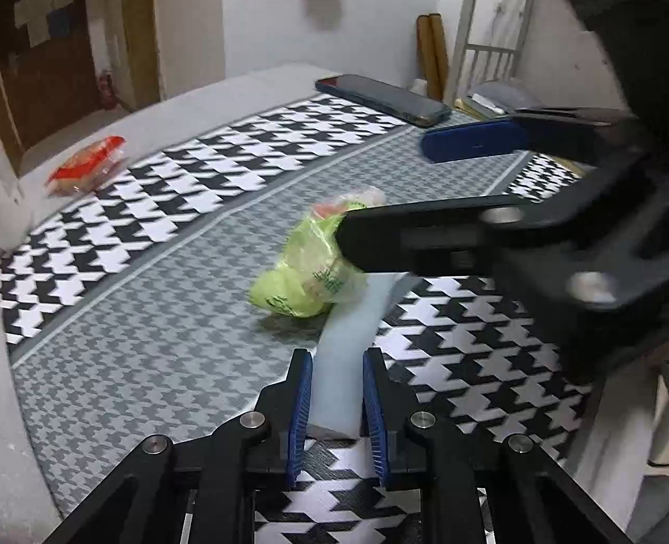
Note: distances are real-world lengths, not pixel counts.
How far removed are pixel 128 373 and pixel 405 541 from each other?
0.446 ft

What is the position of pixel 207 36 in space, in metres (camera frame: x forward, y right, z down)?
(0.990, -0.523, -0.968)

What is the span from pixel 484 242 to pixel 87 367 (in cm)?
17.2

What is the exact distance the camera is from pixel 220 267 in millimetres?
167

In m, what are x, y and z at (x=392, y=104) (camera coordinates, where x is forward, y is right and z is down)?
(0.313, 0.062, -0.181)

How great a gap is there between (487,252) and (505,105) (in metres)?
1.49

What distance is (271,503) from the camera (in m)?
0.09

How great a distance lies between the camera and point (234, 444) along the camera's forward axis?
0.07 metres

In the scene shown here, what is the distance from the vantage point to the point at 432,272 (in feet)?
0.24

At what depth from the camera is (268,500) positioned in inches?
3.72

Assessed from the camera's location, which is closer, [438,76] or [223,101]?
[223,101]

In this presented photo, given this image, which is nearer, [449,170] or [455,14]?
[449,170]

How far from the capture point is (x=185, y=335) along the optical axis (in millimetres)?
138

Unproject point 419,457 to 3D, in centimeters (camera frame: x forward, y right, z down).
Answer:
(6.8, 2.1, 4.5)

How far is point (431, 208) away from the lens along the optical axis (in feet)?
0.24

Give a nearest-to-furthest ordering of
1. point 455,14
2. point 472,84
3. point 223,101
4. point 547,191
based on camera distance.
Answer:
1. point 547,191
2. point 223,101
3. point 472,84
4. point 455,14

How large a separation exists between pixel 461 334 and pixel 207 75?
1471 mm

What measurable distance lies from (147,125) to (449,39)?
2.26 metres

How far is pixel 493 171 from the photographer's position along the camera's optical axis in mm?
258

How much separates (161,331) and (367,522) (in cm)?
12.3

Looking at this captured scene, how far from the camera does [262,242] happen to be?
0.584ft

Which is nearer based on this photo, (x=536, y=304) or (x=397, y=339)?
(x=536, y=304)

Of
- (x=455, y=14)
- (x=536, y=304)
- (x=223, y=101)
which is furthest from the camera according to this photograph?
(x=455, y=14)
